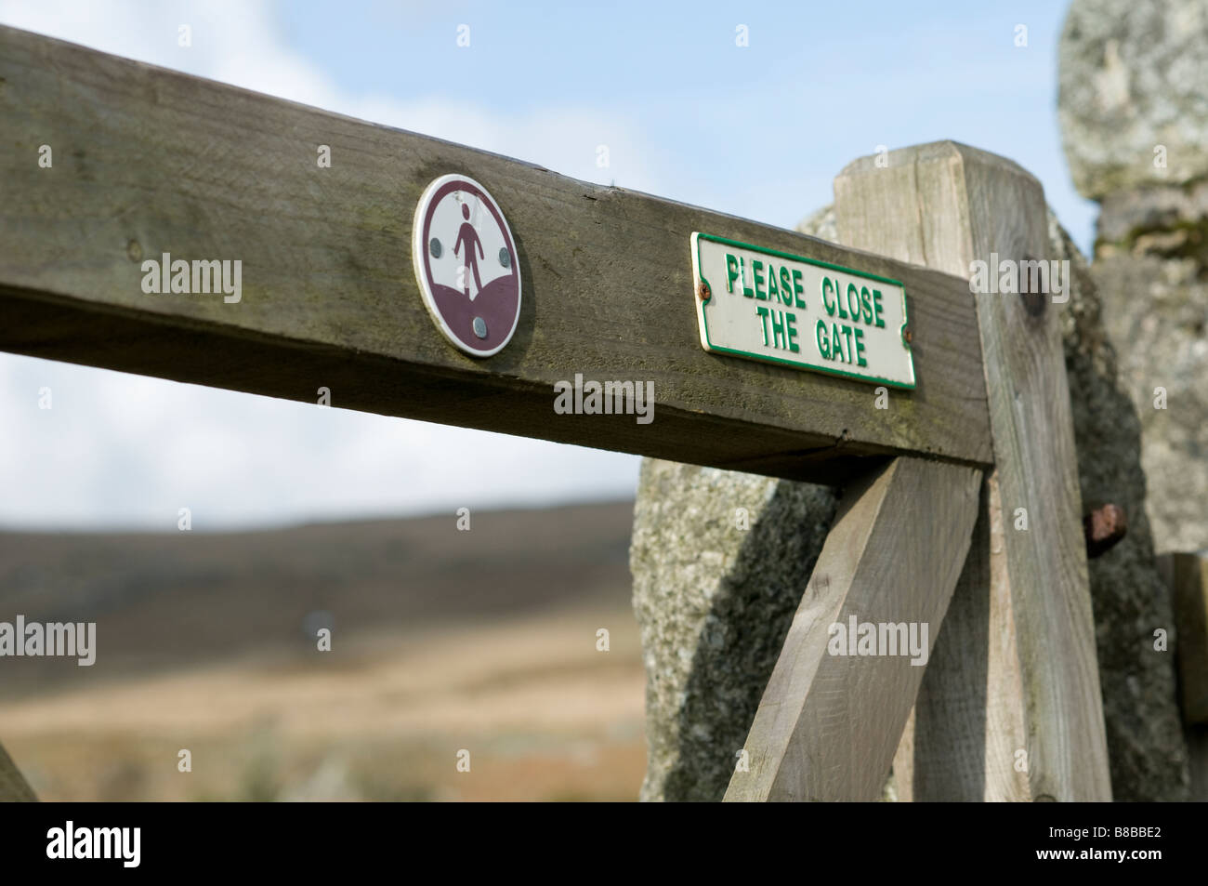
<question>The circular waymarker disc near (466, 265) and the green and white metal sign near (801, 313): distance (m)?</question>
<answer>0.191 m</answer>
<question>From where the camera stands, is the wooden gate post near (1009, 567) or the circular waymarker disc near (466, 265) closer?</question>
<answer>the circular waymarker disc</answer>
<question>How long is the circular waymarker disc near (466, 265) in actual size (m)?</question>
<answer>0.074 m</answer>
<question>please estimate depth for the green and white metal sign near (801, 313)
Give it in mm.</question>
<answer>1007 mm</answer>
